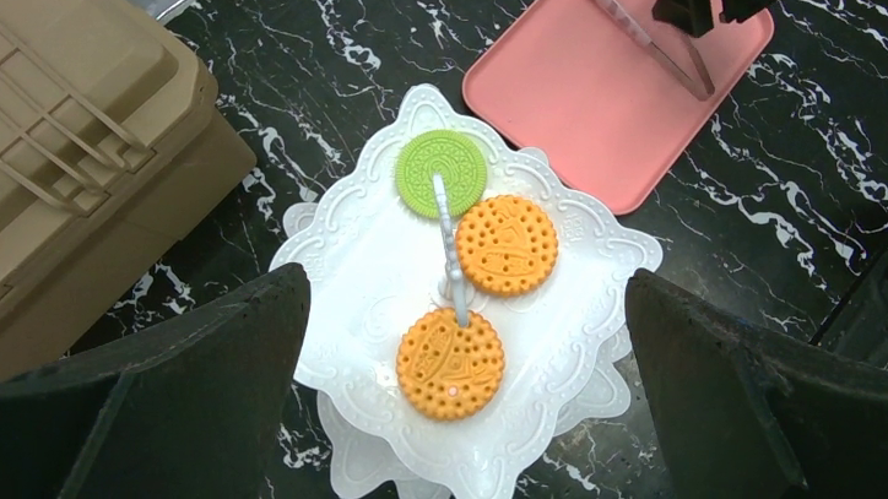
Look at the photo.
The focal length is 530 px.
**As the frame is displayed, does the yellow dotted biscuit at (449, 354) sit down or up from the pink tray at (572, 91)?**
down

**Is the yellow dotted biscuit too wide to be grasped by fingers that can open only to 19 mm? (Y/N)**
Y

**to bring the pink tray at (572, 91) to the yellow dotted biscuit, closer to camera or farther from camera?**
closer

